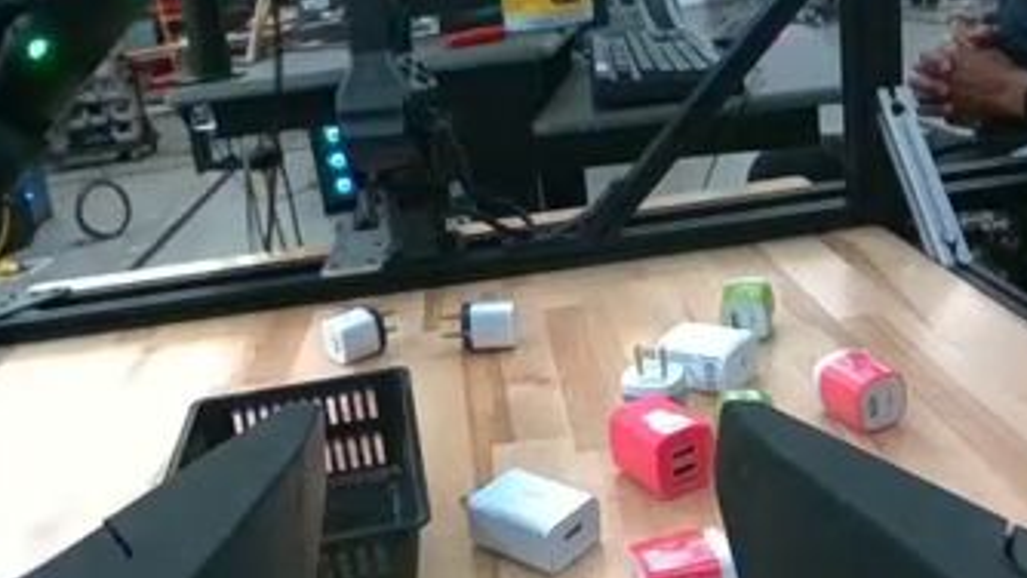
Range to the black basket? The camera is 0.391 meters from the black basket.
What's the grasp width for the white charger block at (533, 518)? The white charger block at (533, 518): about 0.035 meters.
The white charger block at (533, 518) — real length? Roughly 0.054 meters.
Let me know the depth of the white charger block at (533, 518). Estimated at 0.419 meters.
